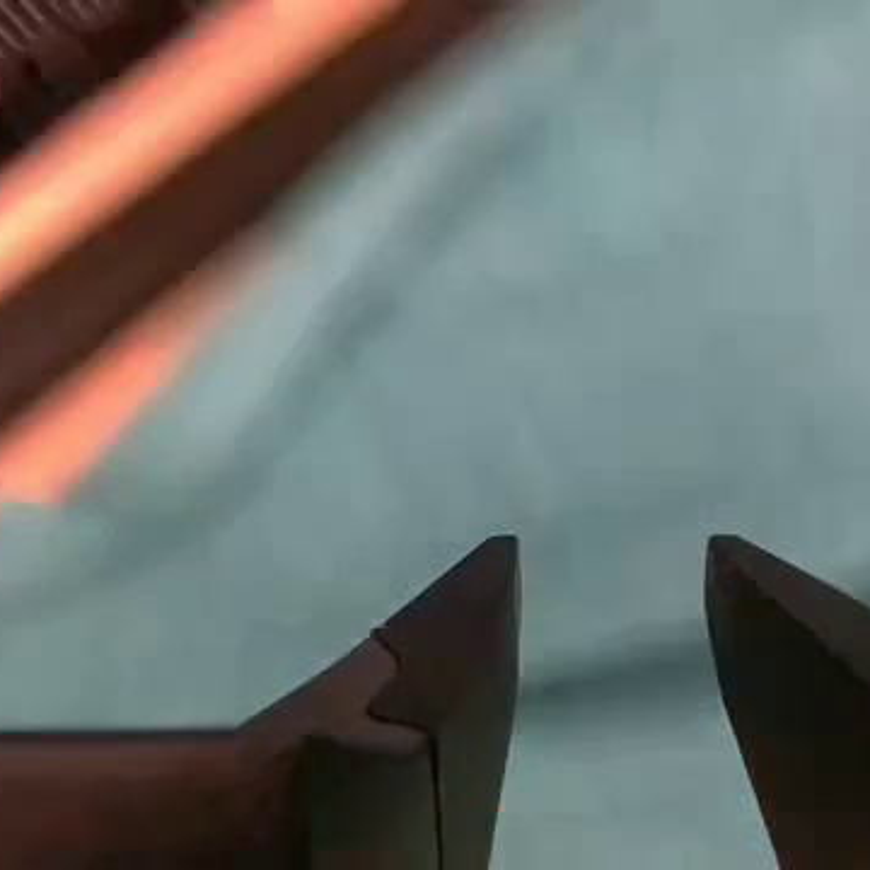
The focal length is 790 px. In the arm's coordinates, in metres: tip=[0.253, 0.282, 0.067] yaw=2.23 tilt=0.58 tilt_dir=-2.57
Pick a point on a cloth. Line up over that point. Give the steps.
Cloth: at (612, 581)
Spot straight below the gripper: (581, 596)
Offset right in the picture ≈ 0.007 m
Offset up in the picture ≈ 0.003 m
Picture right, in the arm's axes = (cos(yaw), sin(yaw)) = (cos(2.23), sin(2.23)) = (-0.612, 0.790)
Picture up, in the arm's axes = (-sin(yaw), cos(yaw)) = (-0.790, -0.612)
Move = offset right × picture right + offset up × picture up = 0.007 × (-0.612, 0.790) + 0.003 × (-0.790, -0.612) = (-0.007, 0.004) m
Target = tip + move = (0.253, 0.282) + (-0.007, 0.004) = (0.246, 0.286) m
Length of the move = √((-0.007)² + 0.004²) = 0.008 m
Lined up to begin with (within 0.02 m)? 0.008 < 0.02, so yes
